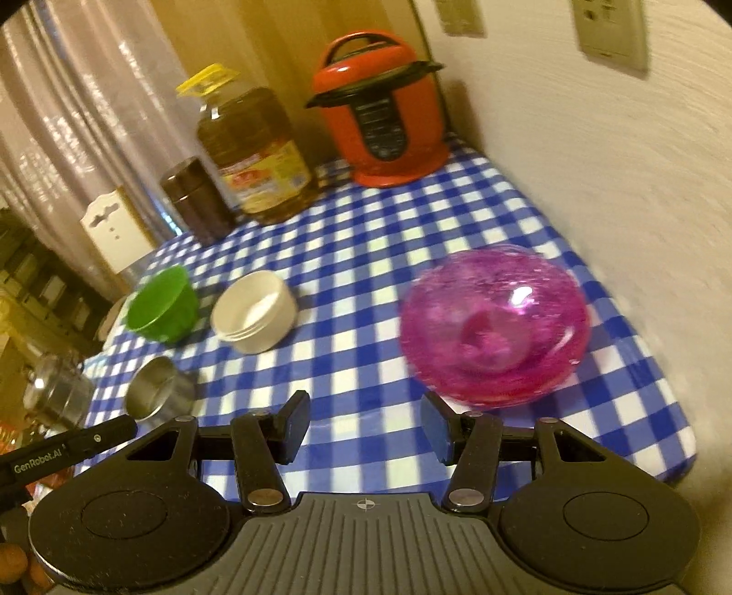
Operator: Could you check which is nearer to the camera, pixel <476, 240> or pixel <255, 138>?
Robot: pixel <476, 240>
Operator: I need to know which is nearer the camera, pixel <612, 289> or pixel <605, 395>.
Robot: pixel <605, 395>
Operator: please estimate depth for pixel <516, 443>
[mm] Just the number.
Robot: 82
